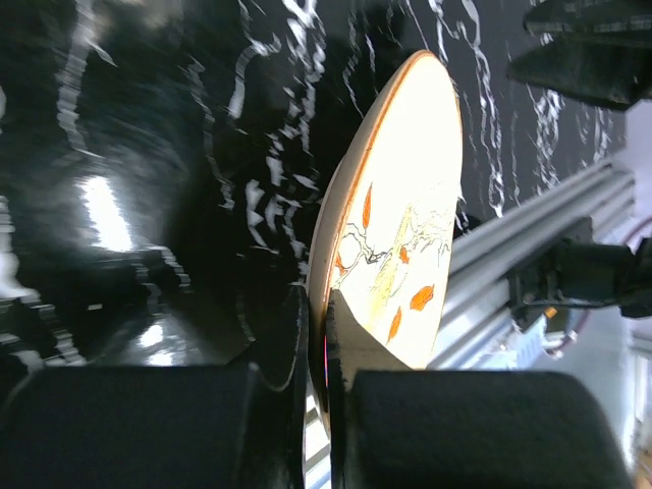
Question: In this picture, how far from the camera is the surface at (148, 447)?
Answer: Depth: 3.0 centimeters.

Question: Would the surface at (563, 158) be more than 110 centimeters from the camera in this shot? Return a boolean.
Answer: False

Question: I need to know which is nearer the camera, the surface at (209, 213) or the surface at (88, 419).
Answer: Closer: the surface at (88, 419)

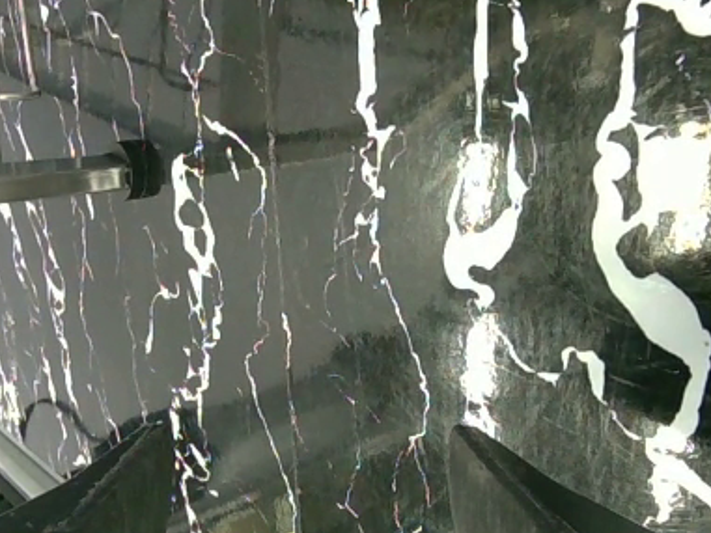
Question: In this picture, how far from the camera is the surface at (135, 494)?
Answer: Depth: 11.3 centimeters.

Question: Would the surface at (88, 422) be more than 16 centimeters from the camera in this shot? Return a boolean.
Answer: True

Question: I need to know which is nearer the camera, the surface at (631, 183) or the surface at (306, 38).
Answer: Closer: the surface at (631, 183)

